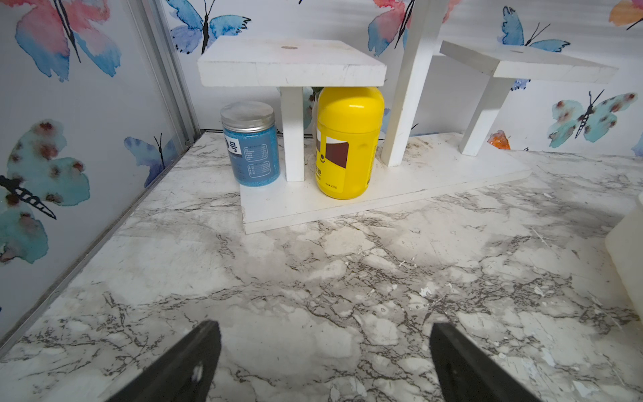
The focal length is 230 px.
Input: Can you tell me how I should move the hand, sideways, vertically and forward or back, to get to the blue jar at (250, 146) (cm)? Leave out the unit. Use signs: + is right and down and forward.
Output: -8.6, -2.6, +20.0
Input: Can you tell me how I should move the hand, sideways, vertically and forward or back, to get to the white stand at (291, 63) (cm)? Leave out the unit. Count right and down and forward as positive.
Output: -2.5, -10.1, +13.9
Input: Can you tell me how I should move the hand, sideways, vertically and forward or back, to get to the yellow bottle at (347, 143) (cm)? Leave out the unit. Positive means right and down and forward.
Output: +2.4, -3.5, +17.4
